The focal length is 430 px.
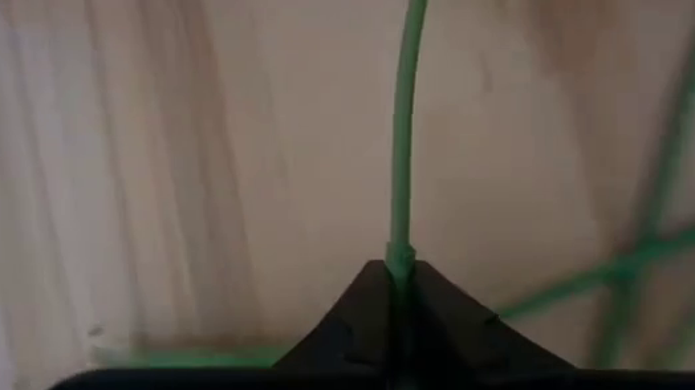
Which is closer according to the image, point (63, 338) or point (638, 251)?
point (638, 251)

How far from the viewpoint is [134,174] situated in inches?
6.69

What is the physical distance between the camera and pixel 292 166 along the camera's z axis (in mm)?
152

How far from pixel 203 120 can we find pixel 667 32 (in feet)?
0.506

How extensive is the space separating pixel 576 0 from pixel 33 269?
226 millimetres

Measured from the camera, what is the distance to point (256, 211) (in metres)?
0.155

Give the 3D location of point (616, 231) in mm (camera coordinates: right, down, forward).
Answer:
(80, 11, 123)

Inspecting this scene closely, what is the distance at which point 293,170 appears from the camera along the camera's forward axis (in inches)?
5.99

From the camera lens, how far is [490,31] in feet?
0.448

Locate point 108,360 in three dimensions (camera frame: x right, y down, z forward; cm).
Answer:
(-9.4, 6.5, 16.9)

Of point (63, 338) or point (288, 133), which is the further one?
point (63, 338)

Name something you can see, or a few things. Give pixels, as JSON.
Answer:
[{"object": "green stem", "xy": [401, 138]}]

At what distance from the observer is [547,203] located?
12.9 centimetres

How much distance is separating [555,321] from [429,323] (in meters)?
0.069

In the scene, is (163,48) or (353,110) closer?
(353,110)

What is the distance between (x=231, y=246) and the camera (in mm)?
157

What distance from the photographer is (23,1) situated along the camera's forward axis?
0.190m

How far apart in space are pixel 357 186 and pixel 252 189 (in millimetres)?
39
